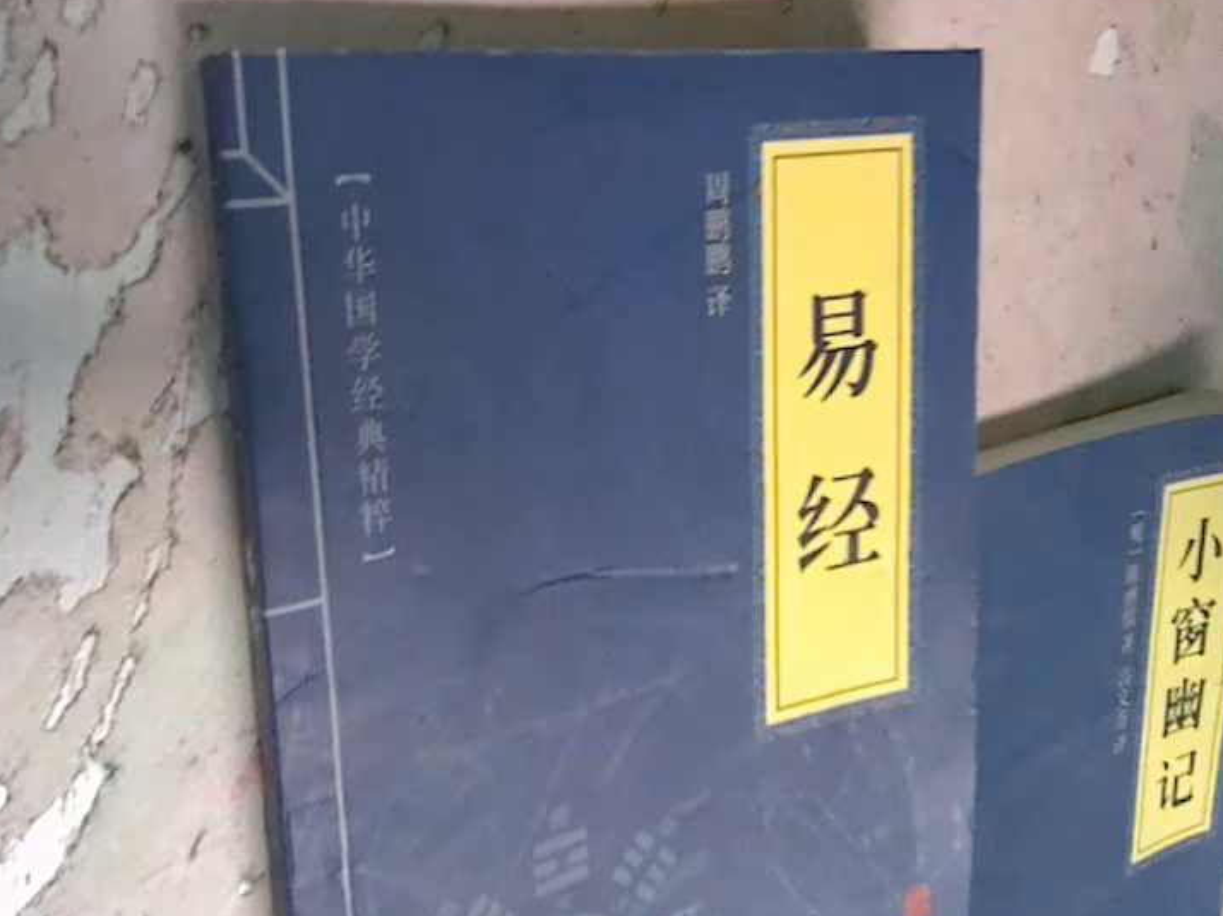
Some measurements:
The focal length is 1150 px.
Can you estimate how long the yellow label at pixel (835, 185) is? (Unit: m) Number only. 0.090
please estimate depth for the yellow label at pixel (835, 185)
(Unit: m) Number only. 0.184
